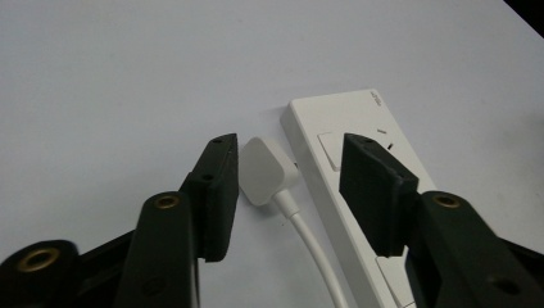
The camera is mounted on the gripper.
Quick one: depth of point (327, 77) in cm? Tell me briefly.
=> 26.2 centimeters, roughly.
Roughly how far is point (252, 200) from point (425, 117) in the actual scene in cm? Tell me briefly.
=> Estimated: 20.2 centimeters.
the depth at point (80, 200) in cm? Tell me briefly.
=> The camera is 16.0 centimeters from point (80, 200).
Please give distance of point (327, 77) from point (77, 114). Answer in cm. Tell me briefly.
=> Roughly 20.3 centimeters in a straight line.
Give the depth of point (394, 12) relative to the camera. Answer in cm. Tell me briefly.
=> Its depth is about 35.1 centimeters.
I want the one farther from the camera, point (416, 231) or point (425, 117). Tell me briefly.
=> The farther one is point (425, 117).
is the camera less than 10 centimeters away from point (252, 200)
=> no
